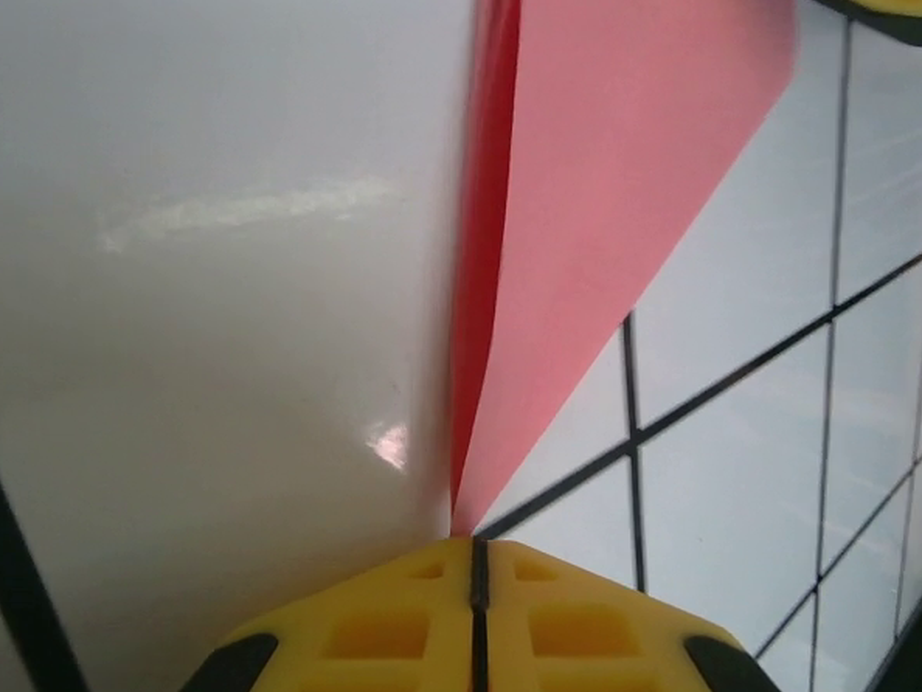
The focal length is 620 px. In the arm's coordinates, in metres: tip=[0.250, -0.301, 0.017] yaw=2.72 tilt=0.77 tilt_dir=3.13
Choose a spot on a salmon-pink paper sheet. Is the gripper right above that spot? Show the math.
Salmon-pink paper sheet: at (624, 84)
Spot straight below the gripper: (454, 552)
Offset right in the picture ~ 0.038 m
Offset up in the picture ~ 0.077 m
Picture right, in the arm's axes = (cos(yaw), sin(yaw)) = (cos(2.72), sin(2.72)) = (-0.912, 0.409)
Picture up, in the arm's axes = (-sin(yaw), cos(yaw)) = (-0.409, -0.912)
Move = offset right * picture right + offset up * picture up = 0.038 * (-0.912, 0.409) + 0.077 * (-0.409, -0.912) = (-0.066, -0.055) m
Goal = tip + move = (0.250, -0.301) + (-0.066, -0.055) = (0.184, -0.356) m
Length of the move = sqrt((-0.066)**2 + (-0.055)**2) = 0.086 m
Lined up (within 0.02 m)? 0.086 >= 0.02, so no
